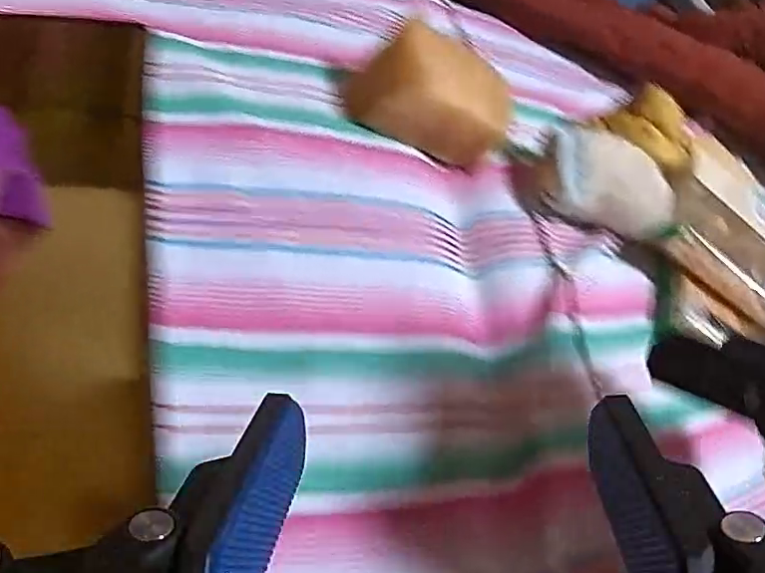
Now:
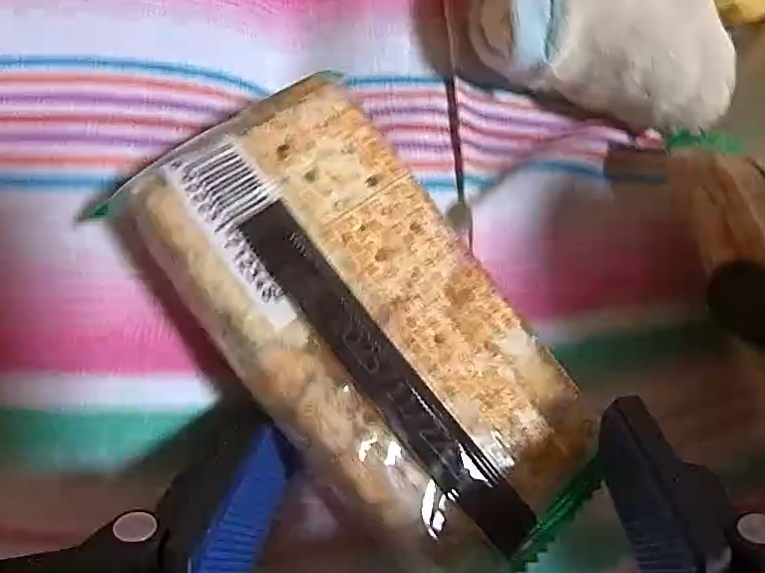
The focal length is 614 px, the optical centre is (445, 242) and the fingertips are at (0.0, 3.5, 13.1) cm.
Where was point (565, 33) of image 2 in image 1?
[588, 194]
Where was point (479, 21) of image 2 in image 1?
[542, 186]
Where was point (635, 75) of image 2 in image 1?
[623, 212]
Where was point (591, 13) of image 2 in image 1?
[600, 184]
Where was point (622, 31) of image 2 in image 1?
[615, 191]
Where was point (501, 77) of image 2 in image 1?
[558, 213]
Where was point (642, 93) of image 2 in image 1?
[627, 220]
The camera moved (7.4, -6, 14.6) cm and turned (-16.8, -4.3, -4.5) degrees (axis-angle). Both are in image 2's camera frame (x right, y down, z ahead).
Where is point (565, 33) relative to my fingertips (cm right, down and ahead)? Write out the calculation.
In image 1: (588, 194)
Lens distortion: small
With the camera's turn undone = (588, 194) rotated by (16.8, 4.3, 4.5) degrees = (661, 15)
Disparity in x = 661 − 565 = 96 px
Pixels from centre = 661 − 445 = 216 px
Depth = (focal length × move right − pixels from centre × move ahead) ÷ disparity = (614 × 7.4 − 216 × 14.6) ÷ 96 = (4543.6 − 3153.6) ÷ 96 = 1390 ÷ 96 = 14.5 cm
Right of the camera ≈ 3.0 cm
Down from the camera ≈ -5.2 cm
From the fingertips = (right, down, depth) − fingertips = (3.0, -5.2, 14.5) − (0.0, 3.5, 13.1) = (3.0, -8.7, 1.4) cm
Between the fingers? no
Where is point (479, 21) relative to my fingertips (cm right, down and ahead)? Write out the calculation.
In image 1: (542, 186)
Lens distortion: small
With the camera's turn undone = (542, 186) rotated by (16.8, 4.3, 4.5) degrees = (611, 2)
Disparity in x = 611 − 479 = 132 px
Pixels from centre = 611 − 445 = 166 px
Depth = (focal length × move right − pixels from centre × move ahead) ÷ disparity = (614 × 7.4 − 166 × 14.6) ÷ 132 = (4543.6 − 2423.6) ÷ 132 = 2120 ÷ 132 = 16.1 cm
Right of the camera ≈ 0.9 cm
Down from the camera ≈ -6.1 cm
From the fingertips = (right, down, depth) − fingertips = (0.9, -6.1, 16.1) − (0.0, 3.5, 13.1) = (0.9, -9.6, 3.0) cm
Between the fingers? no
